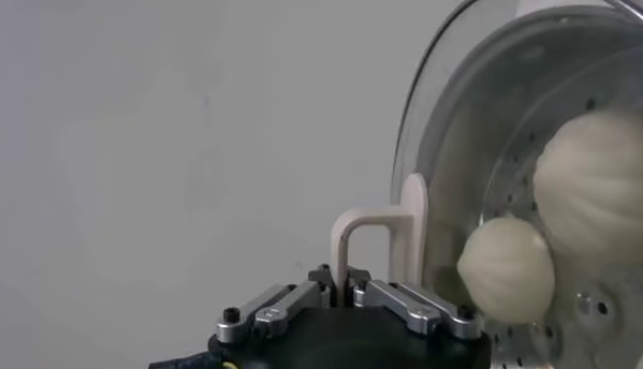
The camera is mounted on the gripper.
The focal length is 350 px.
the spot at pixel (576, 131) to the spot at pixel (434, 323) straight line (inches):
4.8
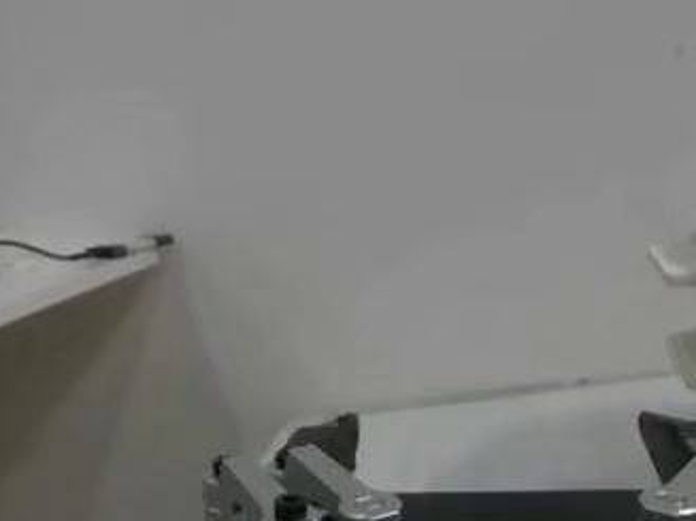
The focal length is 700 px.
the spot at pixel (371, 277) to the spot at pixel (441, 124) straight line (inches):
6.8
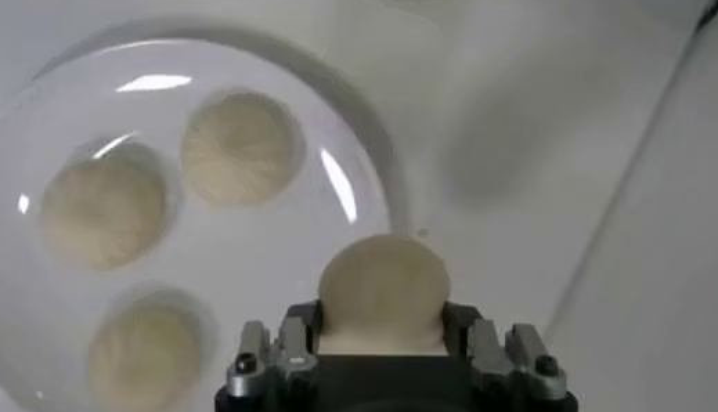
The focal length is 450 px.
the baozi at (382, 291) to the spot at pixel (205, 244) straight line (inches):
8.7
